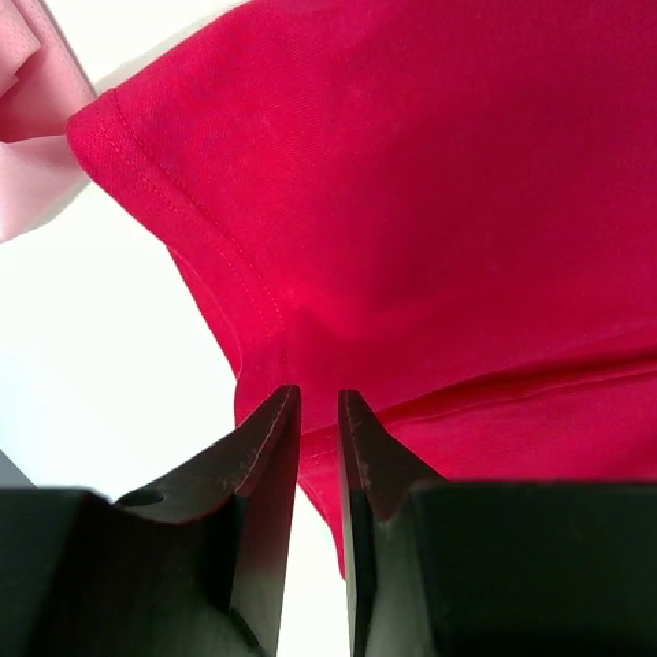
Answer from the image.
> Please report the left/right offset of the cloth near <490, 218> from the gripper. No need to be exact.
Right by 2 in.
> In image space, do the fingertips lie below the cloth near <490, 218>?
Yes.
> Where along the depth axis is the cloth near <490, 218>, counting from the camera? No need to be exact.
About 6 in.
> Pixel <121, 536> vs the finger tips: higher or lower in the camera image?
Lower.
